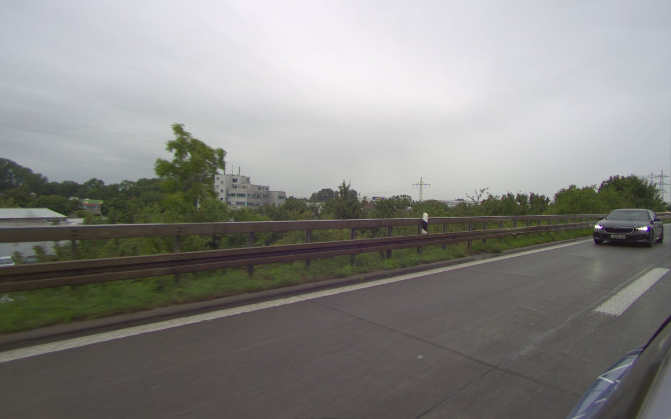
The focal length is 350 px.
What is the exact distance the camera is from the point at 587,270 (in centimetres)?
812

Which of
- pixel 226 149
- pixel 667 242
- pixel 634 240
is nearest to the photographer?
pixel 226 149

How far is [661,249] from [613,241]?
2.58m

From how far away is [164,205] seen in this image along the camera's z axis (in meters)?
8.71

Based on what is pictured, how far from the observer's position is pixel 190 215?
905cm

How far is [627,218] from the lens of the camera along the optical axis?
14803mm

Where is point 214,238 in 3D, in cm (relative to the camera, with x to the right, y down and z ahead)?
(-318, 88, 950)

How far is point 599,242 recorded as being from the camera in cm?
1496

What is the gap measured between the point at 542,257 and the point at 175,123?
11024mm

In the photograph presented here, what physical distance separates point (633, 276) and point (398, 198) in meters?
37.6

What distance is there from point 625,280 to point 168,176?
10848 millimetres

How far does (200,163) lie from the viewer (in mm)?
9125

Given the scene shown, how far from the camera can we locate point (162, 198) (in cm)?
860

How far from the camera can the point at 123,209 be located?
21484mm

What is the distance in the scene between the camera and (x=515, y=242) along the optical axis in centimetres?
1285

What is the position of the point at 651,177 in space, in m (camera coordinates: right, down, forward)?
(55.93, -4.65, 60.60)

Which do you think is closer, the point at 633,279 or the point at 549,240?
the point at 633,279

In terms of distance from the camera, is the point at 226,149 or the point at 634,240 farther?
the point at 634,240

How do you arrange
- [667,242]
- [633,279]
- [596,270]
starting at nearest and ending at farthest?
[633,279] < [596,270] < [667,242]

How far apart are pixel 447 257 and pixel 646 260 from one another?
5720 millimetres

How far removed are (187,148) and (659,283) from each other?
36.8 ft

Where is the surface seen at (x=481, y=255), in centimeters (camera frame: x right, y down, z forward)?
(453, 146, 1046)

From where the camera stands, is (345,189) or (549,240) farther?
(345,189)
